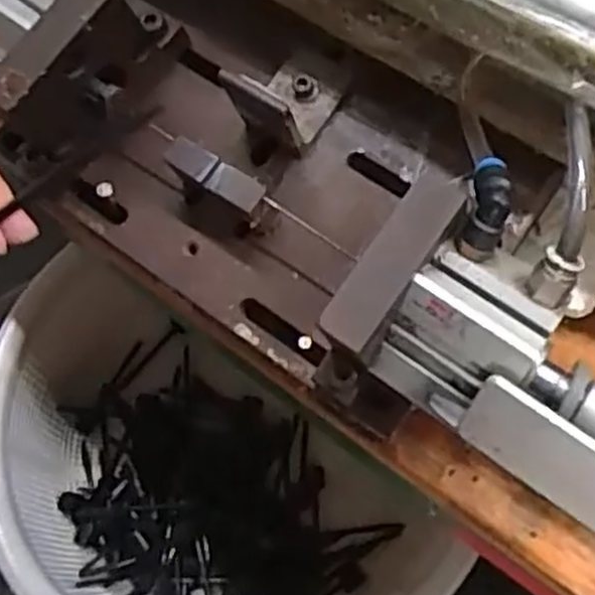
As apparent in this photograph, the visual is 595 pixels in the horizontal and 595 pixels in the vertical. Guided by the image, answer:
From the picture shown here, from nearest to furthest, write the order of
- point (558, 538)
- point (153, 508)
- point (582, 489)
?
1. point (582, 489)
2. point (558, 538)
3. point (153, 508)

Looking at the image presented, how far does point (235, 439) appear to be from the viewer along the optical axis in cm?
63.5

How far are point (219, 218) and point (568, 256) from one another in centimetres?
16.8

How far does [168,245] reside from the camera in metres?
0.372

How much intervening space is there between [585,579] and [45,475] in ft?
1.331

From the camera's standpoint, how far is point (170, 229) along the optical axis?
0.375 meters

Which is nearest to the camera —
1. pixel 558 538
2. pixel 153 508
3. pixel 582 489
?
pixel 582 489

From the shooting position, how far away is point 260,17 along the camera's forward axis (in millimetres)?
394

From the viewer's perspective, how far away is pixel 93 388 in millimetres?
691

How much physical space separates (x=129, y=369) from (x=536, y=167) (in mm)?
438

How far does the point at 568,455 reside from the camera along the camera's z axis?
10.69 inches

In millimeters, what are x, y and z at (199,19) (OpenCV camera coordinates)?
(-51, -146, 405)

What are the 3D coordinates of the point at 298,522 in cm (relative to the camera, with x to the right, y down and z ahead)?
(0.2, 16.8, 61.4)

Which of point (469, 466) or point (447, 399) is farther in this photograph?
point (469, 466)

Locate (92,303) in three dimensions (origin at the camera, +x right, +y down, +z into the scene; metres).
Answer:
(-0.170, 0.004, 0.670)

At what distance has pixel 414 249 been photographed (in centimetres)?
27.7

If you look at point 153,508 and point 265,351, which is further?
point 153,508

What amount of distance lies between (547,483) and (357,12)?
248 millimetres

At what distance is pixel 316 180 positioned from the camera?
1.198 ft

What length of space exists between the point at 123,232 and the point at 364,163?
0.393 feet

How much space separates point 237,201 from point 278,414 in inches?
13.27

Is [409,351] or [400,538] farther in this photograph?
[400,538]

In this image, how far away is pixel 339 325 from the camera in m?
0.279
